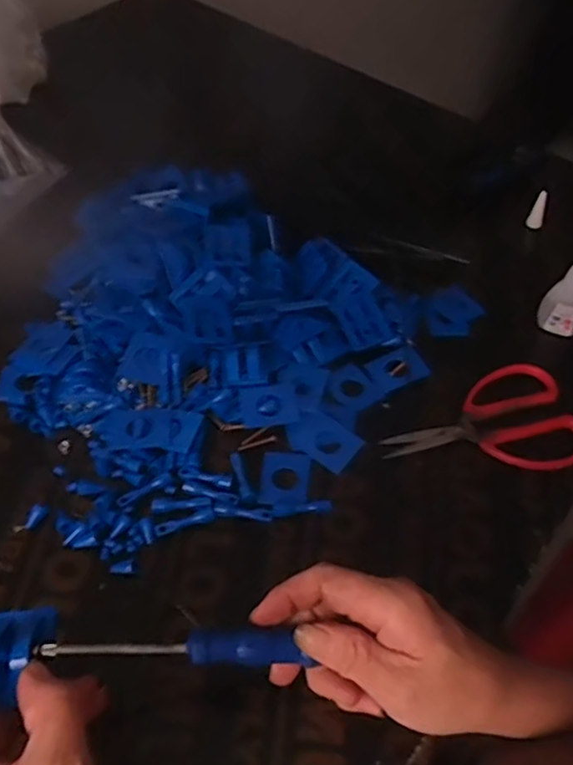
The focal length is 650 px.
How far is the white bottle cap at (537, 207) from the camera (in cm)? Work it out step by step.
Edge pixels: (547, 191), (528, 229)
Real size ≈ 3.9 cm
Size in pixels = √((547 − 528)² + (229 − 191)²) = 42 px
Distance = focal length × real size ÷ size in pixels = 650 × 3.9 ÷ 42 = 60.4 cm
